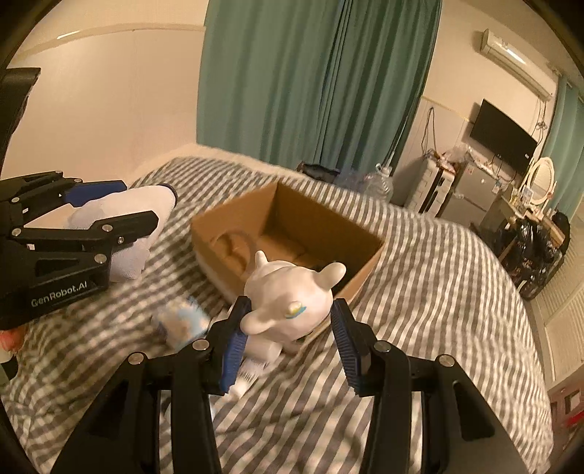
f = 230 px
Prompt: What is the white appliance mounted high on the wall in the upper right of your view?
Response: It is an air conditioner.

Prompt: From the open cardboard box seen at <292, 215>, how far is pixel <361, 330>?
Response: That's roughly 341 millimeters.

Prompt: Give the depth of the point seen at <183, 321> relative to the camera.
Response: Somewhere near 252 millimeters.

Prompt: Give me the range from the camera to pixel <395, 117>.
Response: It's about 1785 millimeters away.

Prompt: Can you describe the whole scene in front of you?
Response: I'm looking at a room where an open cardboard box and several small items rest on a large surface covered in patterned grey and white fabric. My dark gripper jaws are in the foreground near a pale, rounded object with stubby projections, and another black gripper reaches in from the left holding something whitish. Behind them are long green curtains, a wall-mounted air conditioner, a dark screen and a round mirror.

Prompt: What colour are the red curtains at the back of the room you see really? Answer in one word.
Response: Green

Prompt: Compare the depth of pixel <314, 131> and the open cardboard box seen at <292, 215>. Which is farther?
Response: My answer is pixel <314, 131>.

